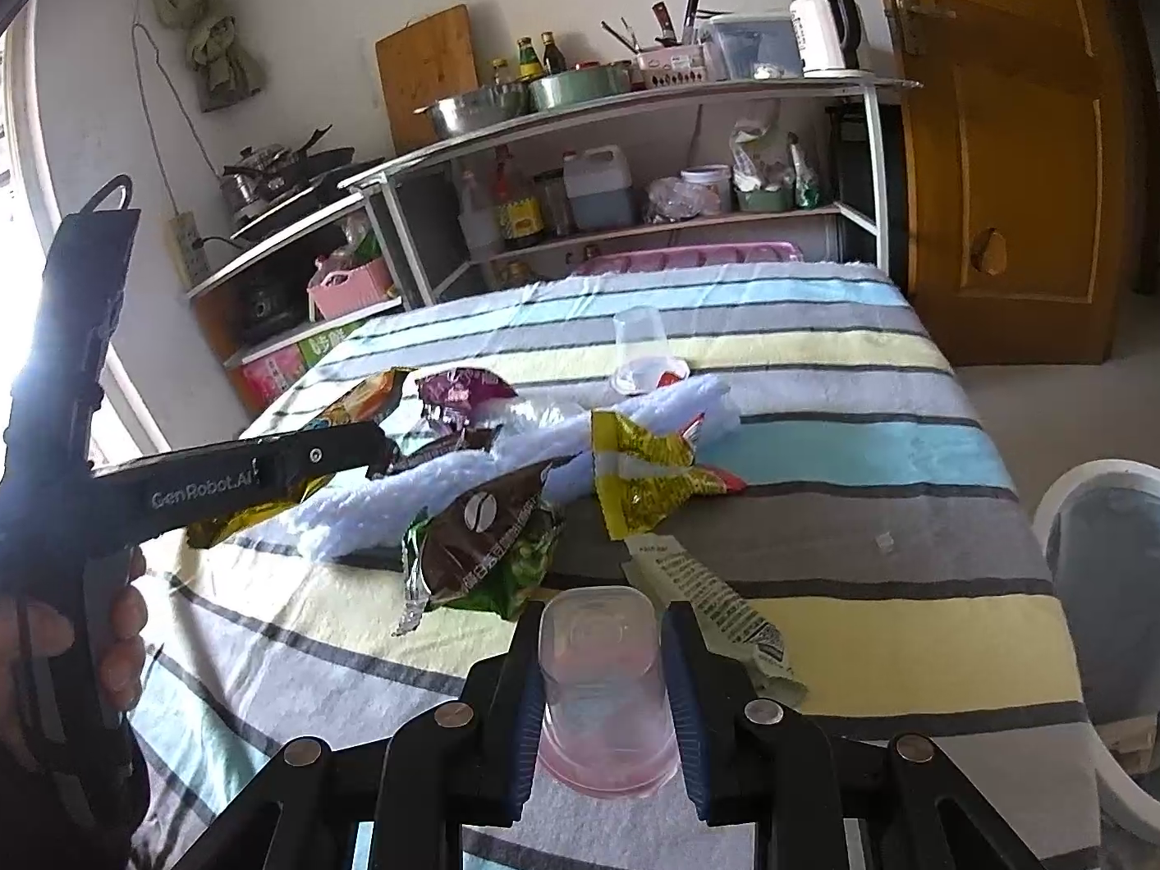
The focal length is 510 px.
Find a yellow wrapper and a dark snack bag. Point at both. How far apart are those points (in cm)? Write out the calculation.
Yellow wrapper: at (648, 476), depth ≈ 19.6 cm
Dark snack bag: at (483, 554), depth ≈ 16.6 cm
Gap across the image ≈ 6.4 cm
Depth gap = 19.6 − 16.6 = 3.0 cm
Total distance = √(gap across the image² + depth gap²) = √(6.4² + 3.0²) = 7.1 cm
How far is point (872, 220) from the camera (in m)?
0.870
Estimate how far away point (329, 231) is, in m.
1.018
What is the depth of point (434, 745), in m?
0.067
